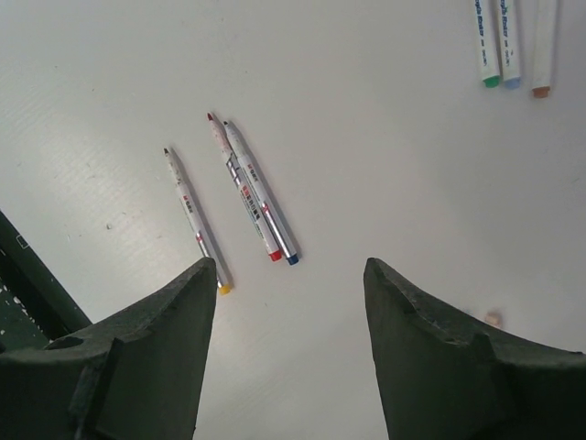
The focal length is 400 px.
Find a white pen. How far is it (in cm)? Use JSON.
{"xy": [182, 188], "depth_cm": 33.2}
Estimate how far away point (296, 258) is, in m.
0.335
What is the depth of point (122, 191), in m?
0.342
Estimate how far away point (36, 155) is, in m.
0.342
